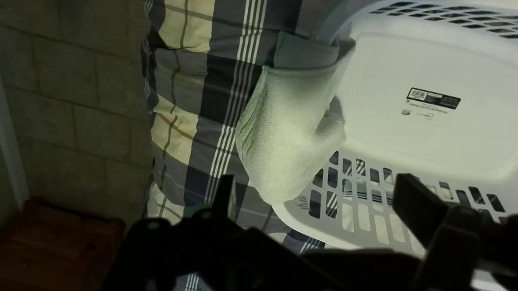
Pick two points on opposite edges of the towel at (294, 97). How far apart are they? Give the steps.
True size ~ 23.4 cm
Edge pixels: (283, 202), (301, 37)
Apparent size = sqrt((301 - 283)**2 + (202 - 37)**2) = 166 px
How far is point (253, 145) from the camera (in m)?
0.429
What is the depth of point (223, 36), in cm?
56.8
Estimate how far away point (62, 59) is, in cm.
151.0
